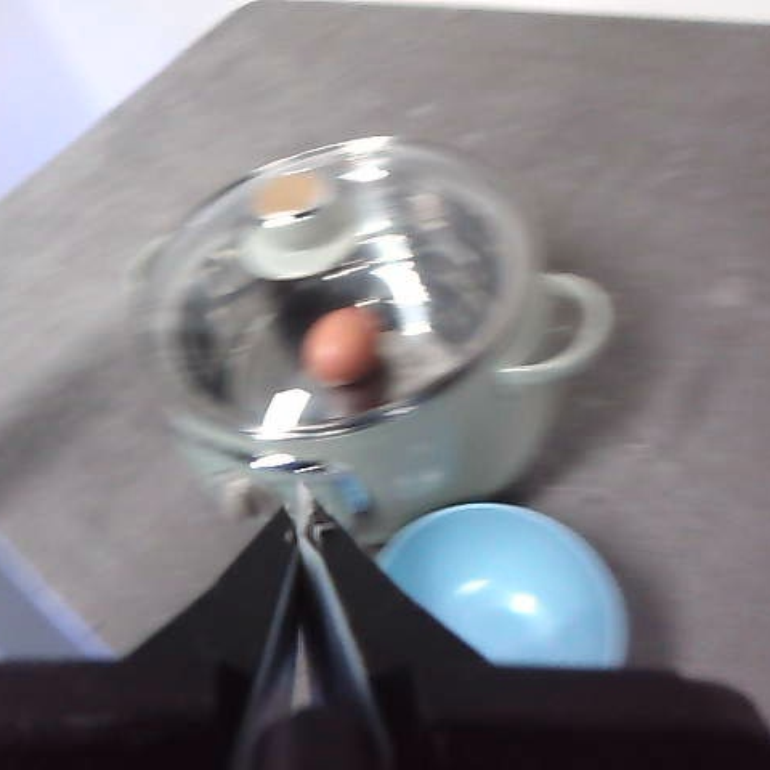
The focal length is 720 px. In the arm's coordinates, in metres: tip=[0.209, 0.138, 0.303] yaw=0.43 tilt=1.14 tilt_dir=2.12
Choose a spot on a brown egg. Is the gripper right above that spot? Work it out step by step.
Brown egg: at (342, 347)
Going straight down, the gripper lands: below the image
Offset right in the image ≈ -0.022 m
Offset up in the image ≈ 0.253 m
Image right, in the arm's axes = (cos(yaw), sin(yaw)) = (cos(0.43), sin(0.43)) = (0.909, 0.417)
Image up, in the arm's axes = (-sin(yaw), cos(yaw)) = (-0.417, 0.909)
Move = offset right × image right + offset up × image up = -0.022 × (0.909, 0.417) + 0.253 × (-0.417, 0.909) = (-0.125, 0.221) m
New position = tip + move = (0.209, 0.138) + (-0.125, 0.221) = (0.084, 0.359) m
Length of the move = √((-0.125)² + 0.221²) = 0.254 m
Lined up (within 0.02 m)? 0.254 ≥ 0.02, so no
